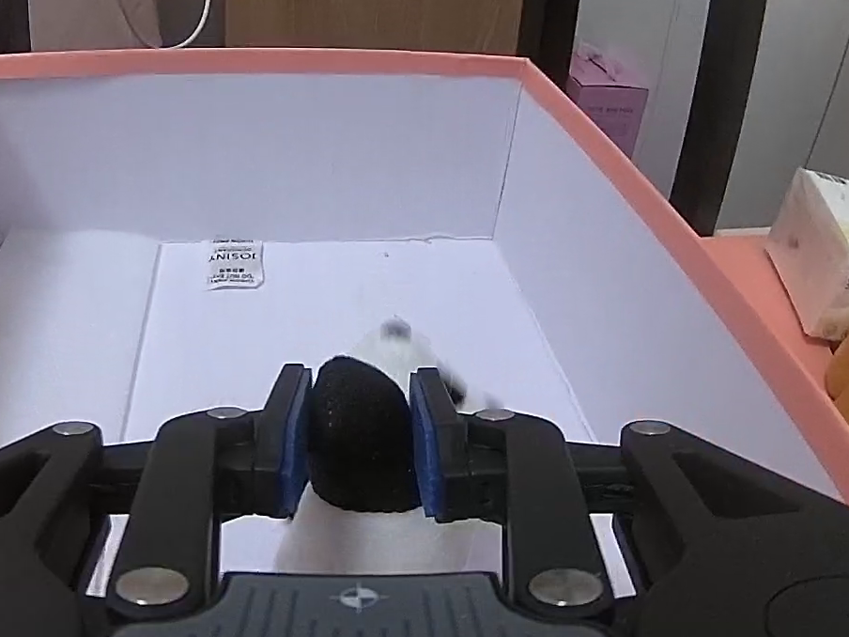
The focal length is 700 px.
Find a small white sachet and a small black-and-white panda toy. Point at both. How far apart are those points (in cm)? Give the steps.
Small white sachet: at (235, 267), depth ≈ 37.8 cm
Small black-and-white panda toy: at (362, 445), depth ≈ 12.5 cm
Difference across the image ≈ 7.0 cm
Depth difference = 37.8 - 12.5 = 25.3 cm
Total distance = sqrt(difference across the image^2 + depth difference^2) = sqrt(7.0^2 + 25.3^2) = 26.3 cm
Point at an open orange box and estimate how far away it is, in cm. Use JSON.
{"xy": [254, 65], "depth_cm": 34.8}
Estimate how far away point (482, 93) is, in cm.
36.9
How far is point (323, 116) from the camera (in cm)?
36.7
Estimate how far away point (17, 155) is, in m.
0.35
